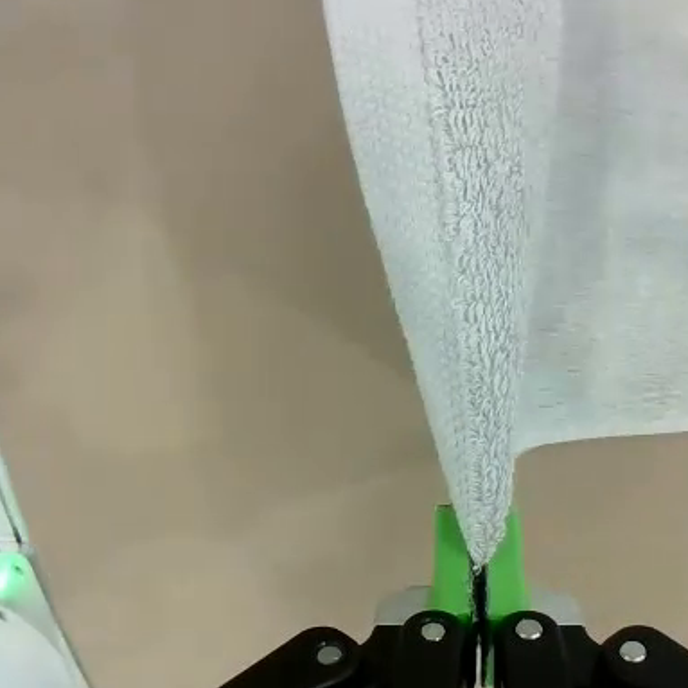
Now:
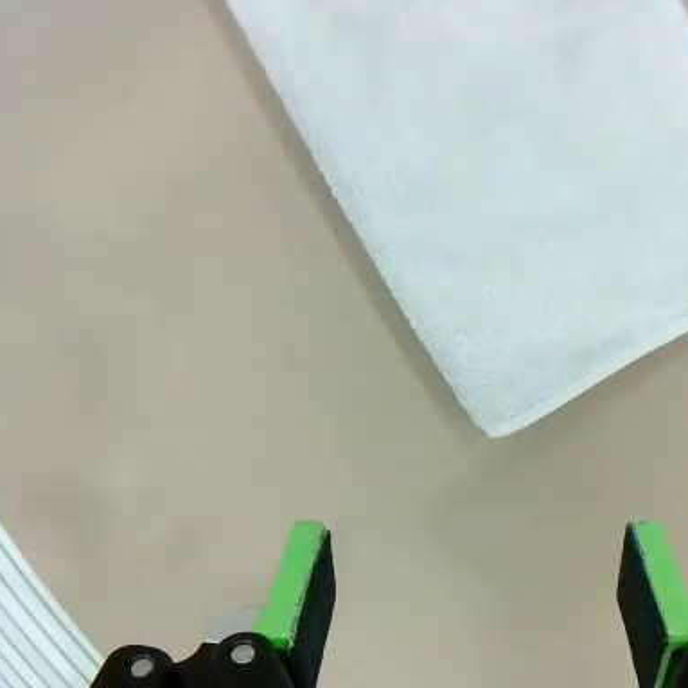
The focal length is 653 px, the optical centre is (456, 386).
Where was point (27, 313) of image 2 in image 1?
[160, 32]
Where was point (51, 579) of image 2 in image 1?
[1, 400]
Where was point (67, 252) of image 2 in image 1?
out of view
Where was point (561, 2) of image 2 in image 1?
out of view
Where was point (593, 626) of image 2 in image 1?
hidden
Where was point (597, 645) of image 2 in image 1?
out of view
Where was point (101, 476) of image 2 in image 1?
[148, 294]
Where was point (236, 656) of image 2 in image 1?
on the gripper
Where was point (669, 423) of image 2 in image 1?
out of view
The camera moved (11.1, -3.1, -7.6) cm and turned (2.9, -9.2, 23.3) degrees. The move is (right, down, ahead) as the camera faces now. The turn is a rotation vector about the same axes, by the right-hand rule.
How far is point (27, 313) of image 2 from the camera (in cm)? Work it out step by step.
Same point in image 1: (160, 32)
Lens distortion: too large to triangulate
Depth ~ 28.5 cm
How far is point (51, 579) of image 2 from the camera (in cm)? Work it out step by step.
Same point in image 1: (1, 400)
Lens distortion: too large to triangulate
Depth ~ 33.3 cm
